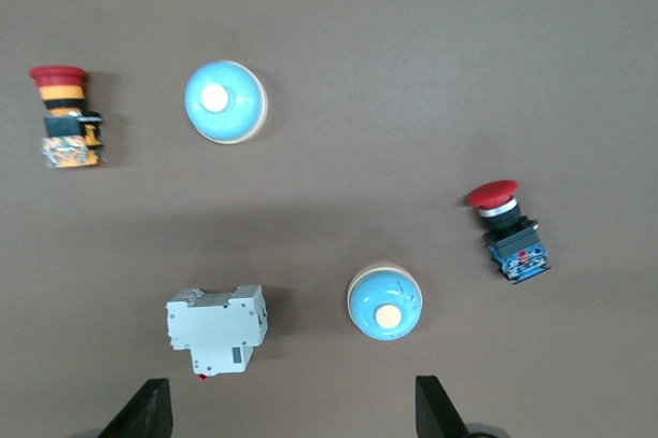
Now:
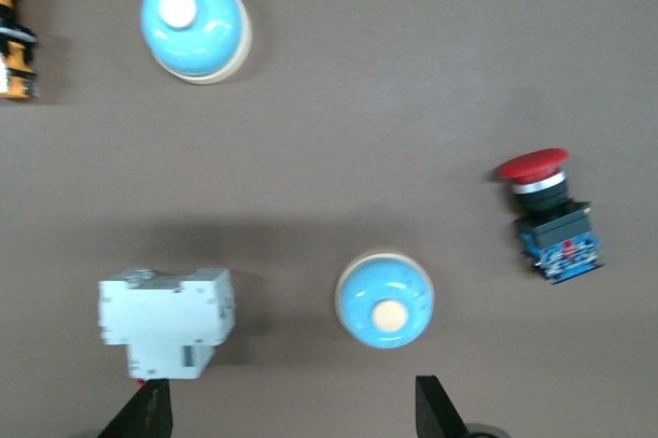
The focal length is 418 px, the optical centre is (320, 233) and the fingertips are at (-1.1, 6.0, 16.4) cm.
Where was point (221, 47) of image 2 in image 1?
[246, 119]
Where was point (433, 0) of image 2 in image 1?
[408, 69]
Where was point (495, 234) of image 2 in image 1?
[468, 246]
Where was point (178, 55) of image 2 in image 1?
[214, 129]
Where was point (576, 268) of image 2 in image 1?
[530, 271]
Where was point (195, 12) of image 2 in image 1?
[227, 100]
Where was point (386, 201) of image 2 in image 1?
[381, 226]
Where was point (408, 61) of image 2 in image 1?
[392, 117]
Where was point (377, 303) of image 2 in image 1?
[379, 306]
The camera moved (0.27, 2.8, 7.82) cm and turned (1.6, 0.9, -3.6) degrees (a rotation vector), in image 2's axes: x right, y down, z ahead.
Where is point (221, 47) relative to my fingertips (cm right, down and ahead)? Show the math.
In image 1: (246, 119)
Lens distortion: small
Without the rotation = (246, 119) rotated by (-1.6, -0.9, 3.6) degrees = (247, 127)
Disparity in y = 127 − 47 = 80 px
Pixels from centre = 127 − 233 = -106 px
Depth = (focal length × move down − pixels from centre × move ahead) / disparity = (418 × 2.8 − (-106) × 7.82) / 80 = (1170.4 − (-828.92)) / 80 = 1999.32 / 80 = 25.0 cm
Right of the camera = (x − centre x) × depth / focal length = (221 − 320) × 25.0 / 418 = -5.9 cm
Down from the camera = (y − centre y) × depth / focal length = (47 − 233) × 25.0 / 418 = -11.1 cm
From the fingertips = (right, down, depth) − fingertips = (-5.9, -11.1, 25.0) − (-1.1, 6.0, 16.4) = (-4.8, -17.1, 8.6) cm
Between the fingers? no
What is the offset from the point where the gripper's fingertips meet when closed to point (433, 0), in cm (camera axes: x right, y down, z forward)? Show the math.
In image 1: (408, 69)
Lens distortion: small
Without the rotation = (408, 69) rotated by (-1.6, -0.9, 3.6) degrees = (410, 88)
Disparity in y = 88 − 0 = 88 px
Pixels from centre = 88 − 233 = -145 px
Depth = (focal length × move down − pixels from centre × move ahead) / disparity = (418 × 2.8 − (-145) × 7.82) / 88 = (1170.4 − (-1133.9)) / 88 = 2304.3 / 88 = 26.2 cm
Right of the camera ≈ 7.2 cm
Down from the camera ≈ -14.8 cm
From the fingertips = (right, down, depth) − fingertips = (7.2, -14.8, 26.2) − (-1.1, 6.0, 16.4) = (8.3, -20.8, 9.8) cm
Between the fingers? no
